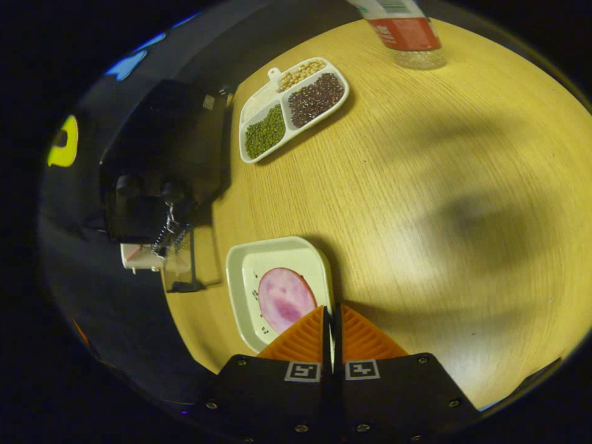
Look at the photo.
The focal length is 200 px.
Report the depth value at the pink slice @ <285, 297>. Measure in cm. A rough figure will do.
17
Report the depth value at the plate @ <242, 271>. Measure in cm. A rough figure will do.
21
Report the depth value at point <332, 161>. Measure in cm. A rough figure will do.
16
